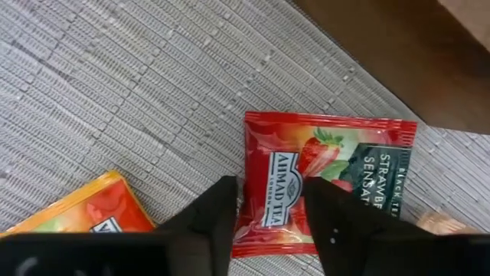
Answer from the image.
wrist-cam gripper alignment to the orange tea packet near (80, 211) (cm):
8 to the left; 1 down
